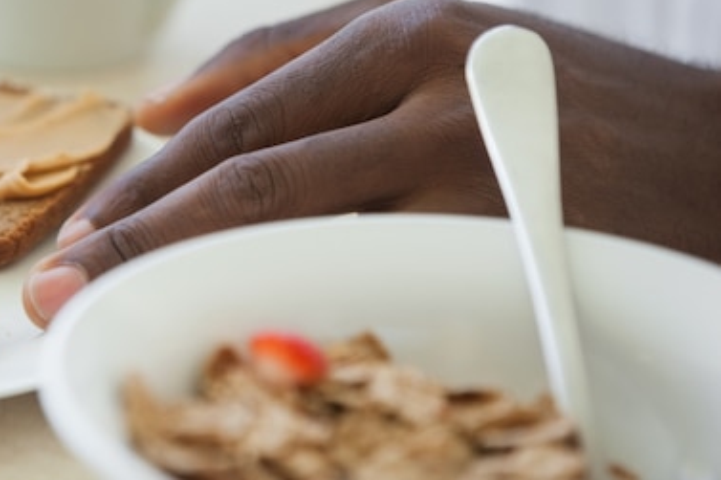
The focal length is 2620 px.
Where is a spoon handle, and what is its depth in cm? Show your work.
Location: (536, 199)
Opposite edges: (498, 27), (593, 475)
Apparent size = √((593 − 498)² + (475 − 27)²) = 458 px
Actual size ≈ 9.3 cm
Distance = focal length × actual size ÷ apparent size = 2620 × 9.3 ÷ 458 = 53.2 cm
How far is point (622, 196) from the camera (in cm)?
59.4
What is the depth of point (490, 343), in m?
0.517
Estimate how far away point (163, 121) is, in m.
0.662
